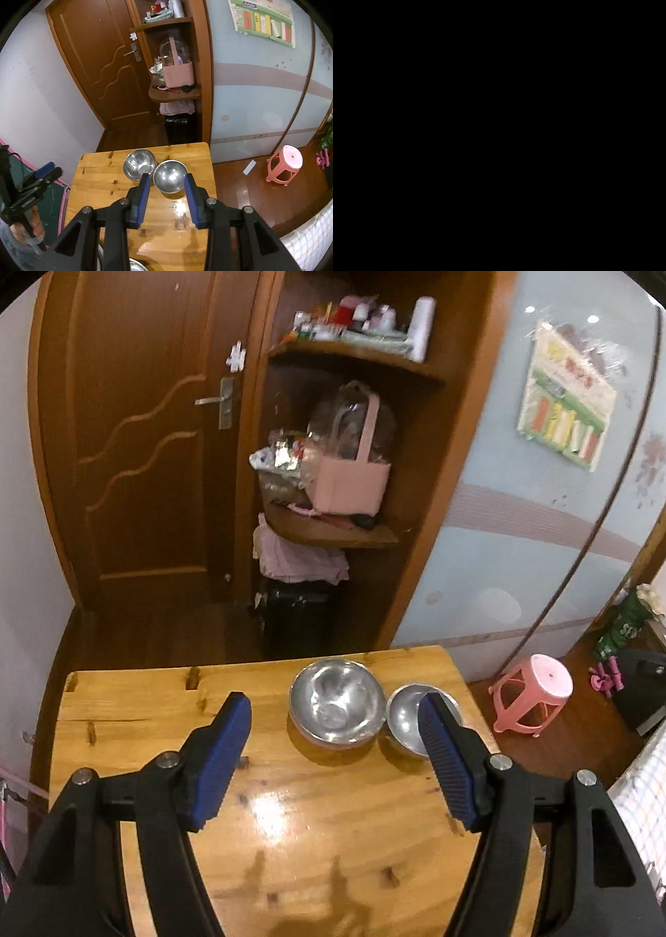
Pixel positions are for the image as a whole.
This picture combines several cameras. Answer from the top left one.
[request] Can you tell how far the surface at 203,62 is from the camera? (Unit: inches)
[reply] 17.1 in
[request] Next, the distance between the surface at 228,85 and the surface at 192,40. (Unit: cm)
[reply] 28.2 cm
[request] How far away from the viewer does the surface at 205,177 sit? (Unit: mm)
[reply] 415 mm
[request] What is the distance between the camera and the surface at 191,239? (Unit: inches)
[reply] 11.7 in
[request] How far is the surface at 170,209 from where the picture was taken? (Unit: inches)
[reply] 14.6 in
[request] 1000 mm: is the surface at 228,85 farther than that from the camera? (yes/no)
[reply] No
